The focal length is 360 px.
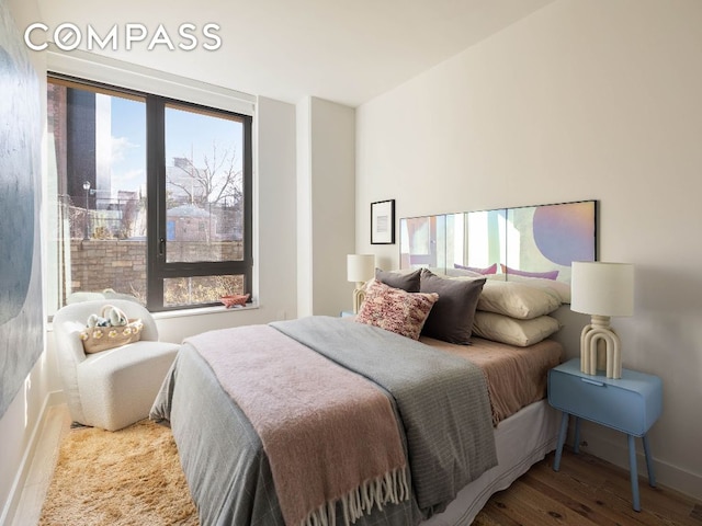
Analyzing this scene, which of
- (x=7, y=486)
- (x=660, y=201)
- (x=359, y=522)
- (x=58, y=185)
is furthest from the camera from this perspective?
(x=58, y=185)

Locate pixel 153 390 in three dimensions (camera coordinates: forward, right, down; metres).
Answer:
(2.44, -1.35, 0.87)

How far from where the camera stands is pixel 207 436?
1443mm

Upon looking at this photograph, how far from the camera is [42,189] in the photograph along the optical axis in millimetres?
2447

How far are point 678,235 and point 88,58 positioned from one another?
4.31 metres

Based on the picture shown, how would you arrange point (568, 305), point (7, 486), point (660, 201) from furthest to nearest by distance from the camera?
point (568, 305), point (660, 201), point (7, 486)

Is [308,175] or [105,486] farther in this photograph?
[308,175]

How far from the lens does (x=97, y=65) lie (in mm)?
3012

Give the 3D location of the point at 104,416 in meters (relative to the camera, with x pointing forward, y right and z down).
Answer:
(2.28, -1.57, 0.99)

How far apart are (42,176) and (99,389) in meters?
1.51

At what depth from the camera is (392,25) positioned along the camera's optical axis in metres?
2.55

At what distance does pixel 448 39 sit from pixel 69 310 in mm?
3486

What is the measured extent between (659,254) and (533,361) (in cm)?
86

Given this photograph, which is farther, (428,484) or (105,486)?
(105,486)

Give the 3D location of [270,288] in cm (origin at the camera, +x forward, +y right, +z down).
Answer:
(390, -88, 28)

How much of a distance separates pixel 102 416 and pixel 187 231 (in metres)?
1.82

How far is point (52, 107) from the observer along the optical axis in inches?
114

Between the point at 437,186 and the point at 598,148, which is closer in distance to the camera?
the point at 598,148

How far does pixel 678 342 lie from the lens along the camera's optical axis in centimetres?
187

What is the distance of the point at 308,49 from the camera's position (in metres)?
2.88

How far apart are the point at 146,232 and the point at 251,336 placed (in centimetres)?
194

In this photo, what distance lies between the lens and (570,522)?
161 cm

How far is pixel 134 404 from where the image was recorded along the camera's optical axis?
2365 mm
